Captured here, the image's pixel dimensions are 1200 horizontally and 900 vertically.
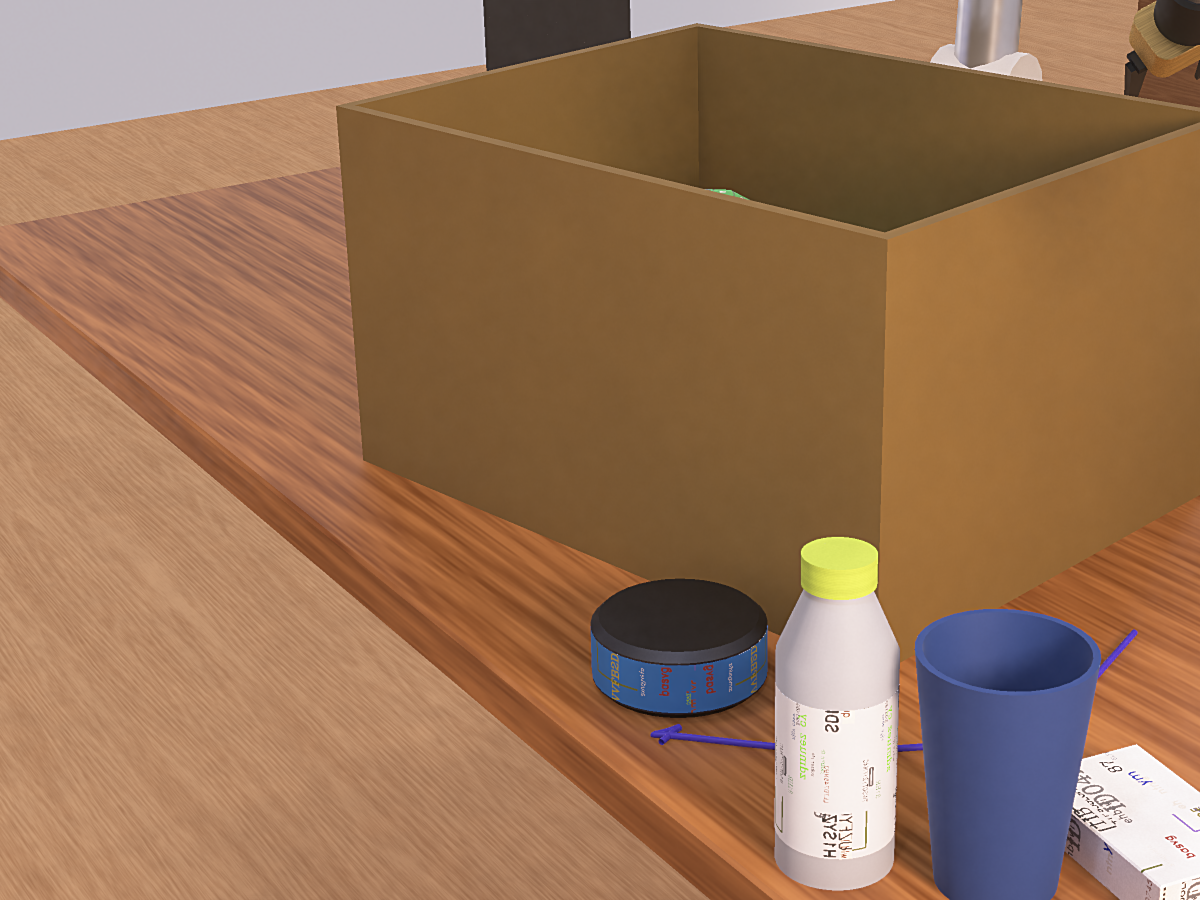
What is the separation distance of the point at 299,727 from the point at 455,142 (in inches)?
61.20

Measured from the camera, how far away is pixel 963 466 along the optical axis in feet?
3.368

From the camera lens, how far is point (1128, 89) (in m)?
1.627

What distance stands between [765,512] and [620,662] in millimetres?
116

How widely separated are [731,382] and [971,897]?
30.0 cm

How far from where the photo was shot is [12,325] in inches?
158.06

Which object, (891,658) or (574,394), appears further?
(574,394)

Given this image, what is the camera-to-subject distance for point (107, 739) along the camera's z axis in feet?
8.408

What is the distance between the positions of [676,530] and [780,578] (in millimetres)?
72

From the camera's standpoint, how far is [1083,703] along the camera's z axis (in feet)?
2.634

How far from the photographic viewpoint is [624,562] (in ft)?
3.723

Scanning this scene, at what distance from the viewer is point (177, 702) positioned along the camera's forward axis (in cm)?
264.3

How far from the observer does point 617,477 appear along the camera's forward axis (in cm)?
111.8

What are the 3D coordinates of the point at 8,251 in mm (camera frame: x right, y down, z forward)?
(-482, -162, 1716)

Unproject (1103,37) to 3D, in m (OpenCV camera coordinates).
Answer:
(1.469, -1.204, 6.148)

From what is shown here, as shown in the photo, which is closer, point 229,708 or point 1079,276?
point 1079,276

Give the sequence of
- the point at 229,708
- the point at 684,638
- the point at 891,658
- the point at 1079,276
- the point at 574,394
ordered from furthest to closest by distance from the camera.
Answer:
the point at 229,708
the point at 574,394
the point at 1079,276
the point at 684,638
the point at 891,658

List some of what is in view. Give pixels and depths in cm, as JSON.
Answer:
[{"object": "cup", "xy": [1002, 747], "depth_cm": 80.0}, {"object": "can", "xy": [679, 648], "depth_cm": 97.8}]
